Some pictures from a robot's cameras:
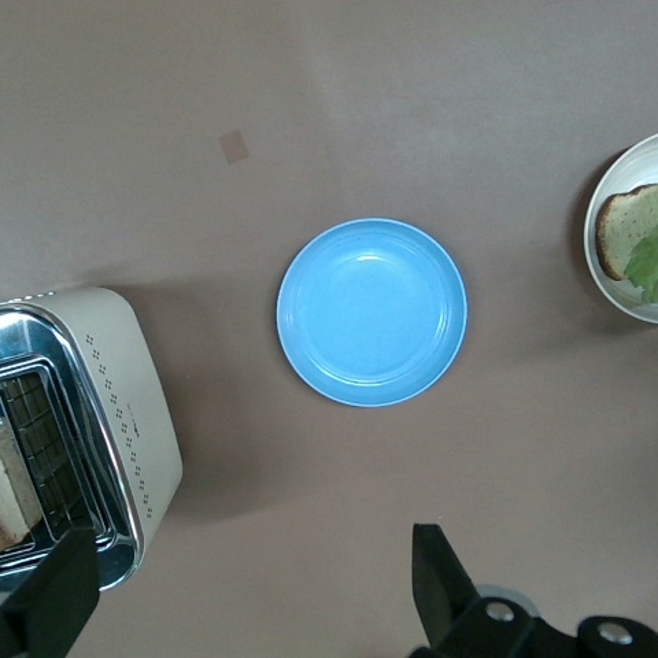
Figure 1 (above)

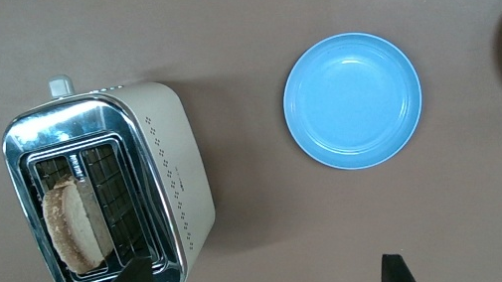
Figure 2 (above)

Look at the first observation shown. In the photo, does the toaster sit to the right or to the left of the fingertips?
left
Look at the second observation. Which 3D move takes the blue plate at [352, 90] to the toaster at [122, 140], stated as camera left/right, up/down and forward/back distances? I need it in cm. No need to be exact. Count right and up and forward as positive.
(-27, -6, -16)
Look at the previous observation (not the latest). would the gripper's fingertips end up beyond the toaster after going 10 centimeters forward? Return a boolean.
false
